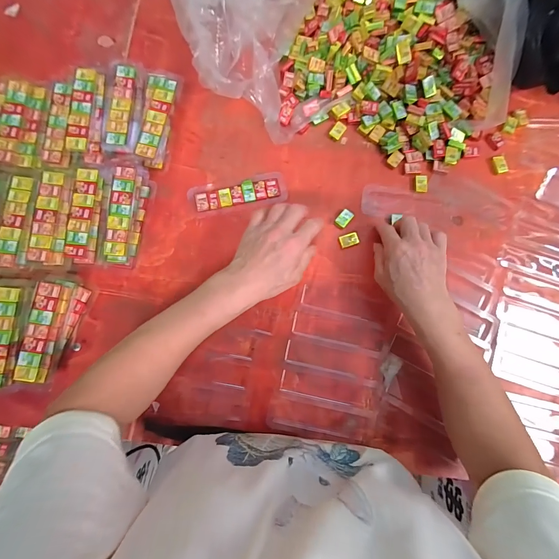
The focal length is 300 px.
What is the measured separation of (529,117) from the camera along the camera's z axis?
46.3cm

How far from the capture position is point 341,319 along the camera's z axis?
418 millimetres

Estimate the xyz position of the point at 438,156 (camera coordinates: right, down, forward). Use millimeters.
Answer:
(238, -183, 444)

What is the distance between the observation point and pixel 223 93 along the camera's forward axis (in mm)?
427

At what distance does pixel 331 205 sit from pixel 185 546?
395 millimetres

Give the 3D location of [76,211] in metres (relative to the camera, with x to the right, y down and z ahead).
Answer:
(-0.264, -0.089, 0.388)

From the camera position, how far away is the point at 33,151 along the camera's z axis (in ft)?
1.34

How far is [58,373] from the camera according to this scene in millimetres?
383

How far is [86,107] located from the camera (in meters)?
0.41

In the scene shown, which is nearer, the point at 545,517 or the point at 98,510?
the point at 98,510

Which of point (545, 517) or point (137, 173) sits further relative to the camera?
point (137, 173)

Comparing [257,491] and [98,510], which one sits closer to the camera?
[98,510]

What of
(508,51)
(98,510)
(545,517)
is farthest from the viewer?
(508,51)

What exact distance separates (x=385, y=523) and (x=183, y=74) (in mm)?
590

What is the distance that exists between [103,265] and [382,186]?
0.41 m

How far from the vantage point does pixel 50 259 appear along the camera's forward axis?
0.38 meters

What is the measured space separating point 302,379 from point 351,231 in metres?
0.22

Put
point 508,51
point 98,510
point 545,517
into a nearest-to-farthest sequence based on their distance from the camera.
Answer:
point 98,510, point 545,517, point 508,51

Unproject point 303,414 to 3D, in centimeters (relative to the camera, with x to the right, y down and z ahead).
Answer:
(3.2, 17.8, 39.2)

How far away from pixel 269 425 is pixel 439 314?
25.0 cm

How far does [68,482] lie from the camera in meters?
0.21

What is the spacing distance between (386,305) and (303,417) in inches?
7.48

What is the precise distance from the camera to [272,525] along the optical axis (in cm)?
22.2
